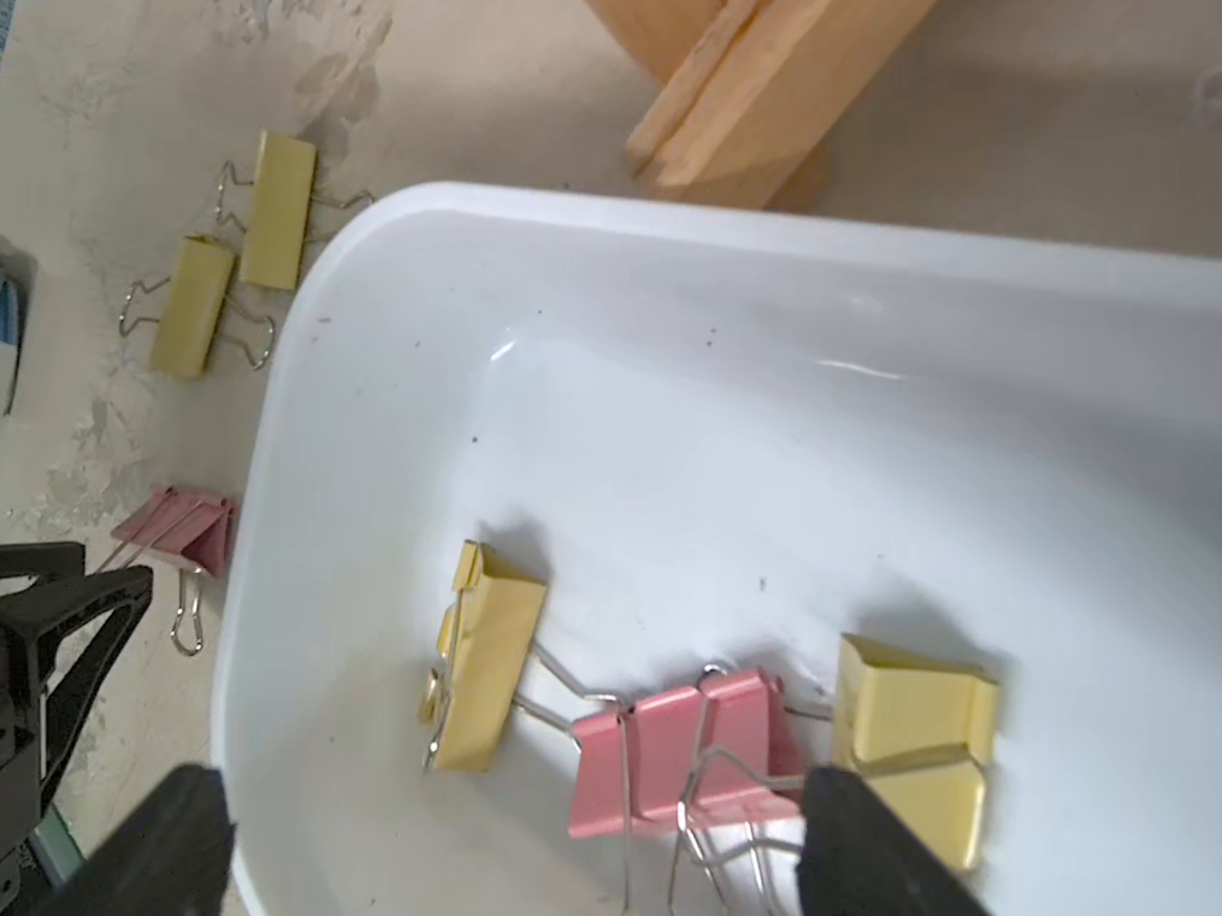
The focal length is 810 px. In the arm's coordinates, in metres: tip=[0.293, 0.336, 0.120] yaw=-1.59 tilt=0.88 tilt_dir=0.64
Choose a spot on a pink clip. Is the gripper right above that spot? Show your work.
Pink clip: pixel (753, 734)
Going straight down, the gripper lands at: (799, 685)
Offset right in the image ≈ -0.007 m
Offset up in the image ≈ -0.008 m
Image right, in the arm's axes = (cos(yaw), sin(yaw)) = (cos(-1.59), sin(-1.59)) = (-0.019, -1.000)
Image up, in the arm's axes = (-sin(yaw), cos(yaw)) = (1.000, -0.019)
Move = offset right × image right + offset up × image up = -0.007 × (-0.019, -1.000) + (-0.008) × (1.000, -0.019) = (-0.008, 0.007) m
Target = tip + move = (0.293, 0.336) + (-0.008, 0.007) = (0.285, 0.343) m
Distance to move = √((-0.008)² + 0.007²) = 0.011 m
Lined up (within 0.02 m)? 0.011 < 0.02, so yes
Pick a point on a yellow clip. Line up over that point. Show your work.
Yellow clip: pixel (287, 158)
Going straight down, the gripper lands at: (799, 685)
Offset right in the image ≈ -0.171 m
Offset up in the image ≈ 0.153 m
Image right, in the arm's axes = (cos(yaw), sin(yaw)) = (cos(-1.59), sin(-1.59)) = (-0.019, -1.000)
Image up, in the arm's axes = (-sin(yaw), cos(yaw)) = (1.000, -0.019)
Move = offset right × image right + offset up × image up = -0.171 × (-0.019, -1.000) + 0.153 × (1.000, -0.019) = (0.156, 0.168) m
Target = tip + move = (0.293, 0.336) + (0.156, 0.168) = (0.449, 0.504) m
Distance to move = √(0.156² + 0.168²) = 0.229 m
Lined up already (within 0.02 m)? 0.229 ≥ 0.02, so no
